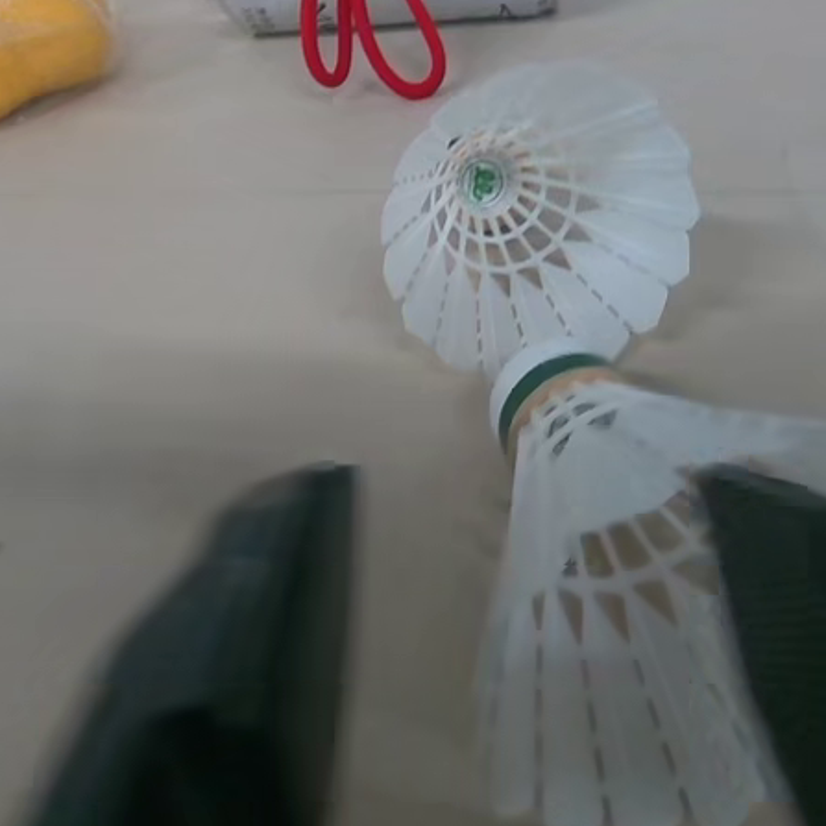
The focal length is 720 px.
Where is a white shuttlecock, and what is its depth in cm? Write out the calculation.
Location: (540, 213)
Edges: (385, 241), (693, 190)
Span in pixels = √((693 − 385)² + (241 − 190)²) = 312 px
Actual span ≈ 7.4 cm
Distance from the camera = focal length × actual span / span in pixels = 720 × 7.4 / 312 = 17.1 cm
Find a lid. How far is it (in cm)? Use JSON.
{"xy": [546, 361], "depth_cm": 15.0}
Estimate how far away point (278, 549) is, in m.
0.070
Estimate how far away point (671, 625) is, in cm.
10.2
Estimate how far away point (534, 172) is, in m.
0.173
